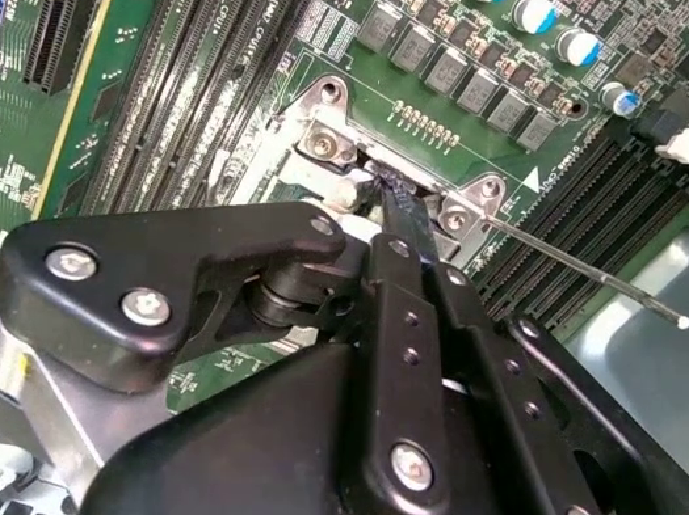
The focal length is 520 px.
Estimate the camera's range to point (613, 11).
Roughly 131 mm
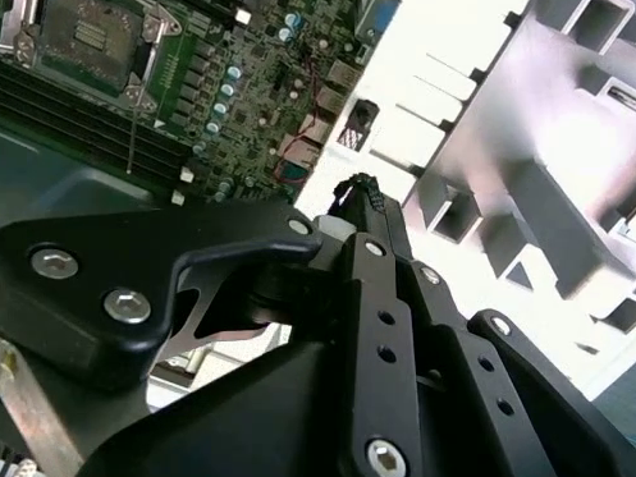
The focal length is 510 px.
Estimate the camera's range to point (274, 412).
Roughly 73 mm
